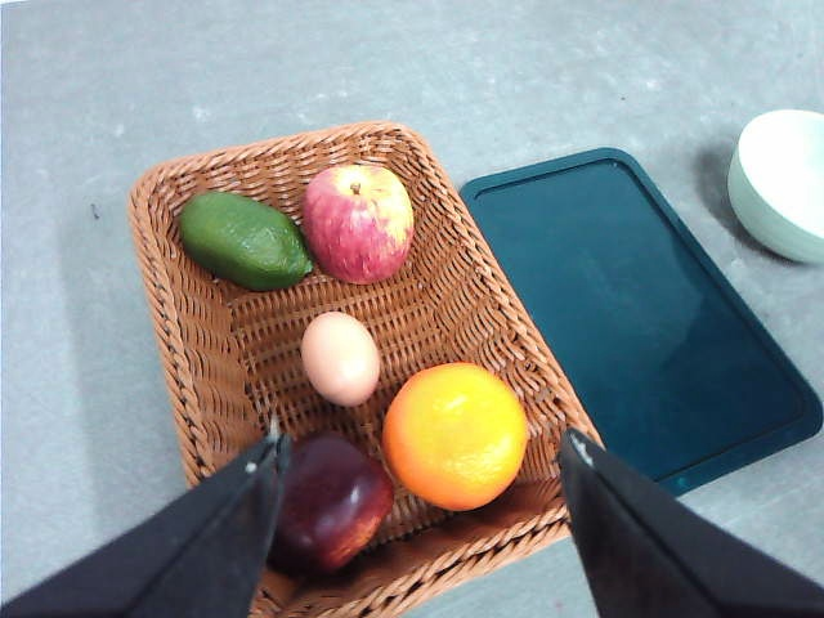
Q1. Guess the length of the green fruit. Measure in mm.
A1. Around 85 mm.

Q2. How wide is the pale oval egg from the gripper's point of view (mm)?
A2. Around 44 mm.

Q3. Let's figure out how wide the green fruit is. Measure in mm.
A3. Around 52 mm.

